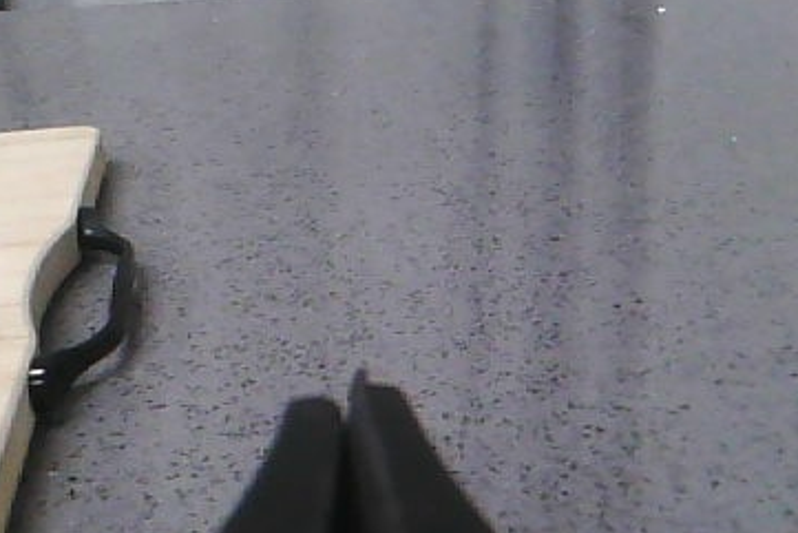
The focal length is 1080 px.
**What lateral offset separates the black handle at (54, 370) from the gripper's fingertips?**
Looks like 0.078m to the left.

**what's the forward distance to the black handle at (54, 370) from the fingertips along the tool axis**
Something like 0.155m.

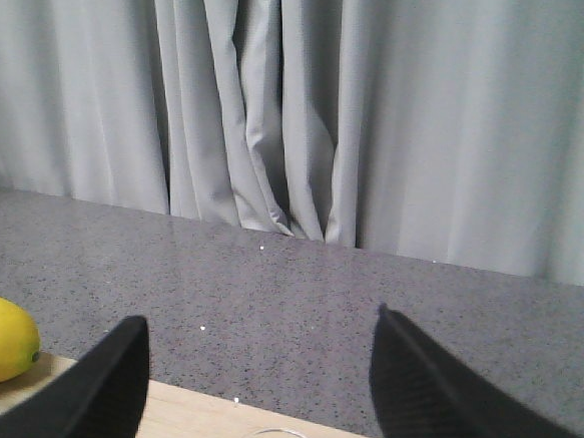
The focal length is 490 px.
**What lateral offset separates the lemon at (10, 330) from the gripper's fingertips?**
Looks like 0.187m to the left.

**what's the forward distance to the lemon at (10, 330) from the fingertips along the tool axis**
Something like 0.217m.

